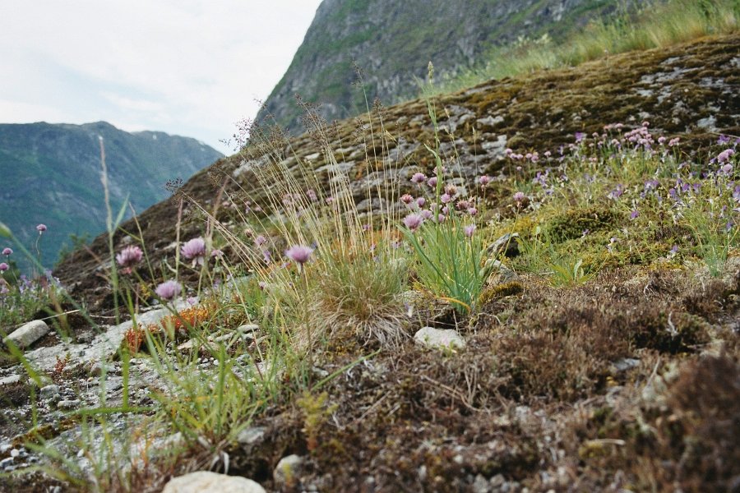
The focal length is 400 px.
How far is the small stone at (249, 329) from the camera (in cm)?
362.2
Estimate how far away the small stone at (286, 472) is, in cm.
160.5
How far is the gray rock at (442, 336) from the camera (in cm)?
237.3
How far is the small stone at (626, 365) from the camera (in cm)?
188.1
